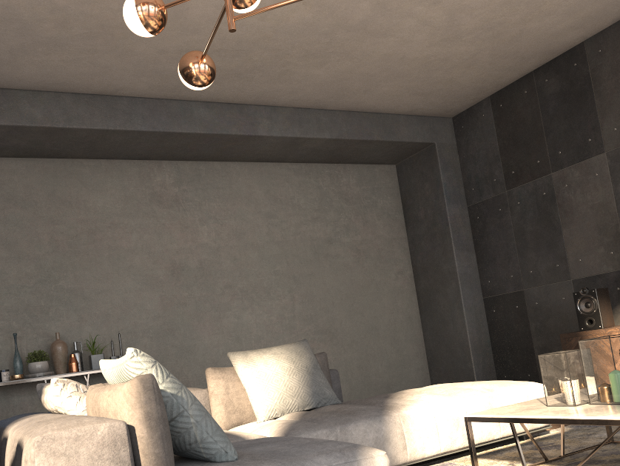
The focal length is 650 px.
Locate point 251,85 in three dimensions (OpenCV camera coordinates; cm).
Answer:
(-51, -127, 581)

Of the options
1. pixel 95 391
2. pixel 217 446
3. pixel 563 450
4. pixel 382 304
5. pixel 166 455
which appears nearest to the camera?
pixel 166 455

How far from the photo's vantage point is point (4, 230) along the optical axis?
5616 mm

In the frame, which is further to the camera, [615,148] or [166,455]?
[615,148]

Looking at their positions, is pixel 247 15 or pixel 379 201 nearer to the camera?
pixel 247 15

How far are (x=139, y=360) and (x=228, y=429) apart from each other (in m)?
1.72

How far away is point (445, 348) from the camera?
7136mm

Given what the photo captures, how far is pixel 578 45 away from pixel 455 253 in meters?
2.29

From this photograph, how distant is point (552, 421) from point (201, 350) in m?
4.26

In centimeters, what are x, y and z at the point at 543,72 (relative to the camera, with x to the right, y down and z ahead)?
(220, -149, 632)

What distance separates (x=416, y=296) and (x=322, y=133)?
2.28m

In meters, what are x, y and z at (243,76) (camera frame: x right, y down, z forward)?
(-0.56, -1.30, 5.61)

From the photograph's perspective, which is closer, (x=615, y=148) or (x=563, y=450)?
(x=563, y=450)

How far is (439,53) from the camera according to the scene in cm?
574

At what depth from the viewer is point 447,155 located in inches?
286

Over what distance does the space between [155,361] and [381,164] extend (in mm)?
5949

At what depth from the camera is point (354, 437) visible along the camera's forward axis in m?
3.04

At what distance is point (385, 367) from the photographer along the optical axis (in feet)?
23.4

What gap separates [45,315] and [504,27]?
178 inches

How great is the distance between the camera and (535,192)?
641cm

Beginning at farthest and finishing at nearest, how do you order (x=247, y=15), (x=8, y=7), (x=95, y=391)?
(x=8, y=7) → (x=247, y=15) → (x=95, y=391)

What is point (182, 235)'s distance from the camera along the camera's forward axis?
6.36 m

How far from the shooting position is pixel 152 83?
5.48 meters
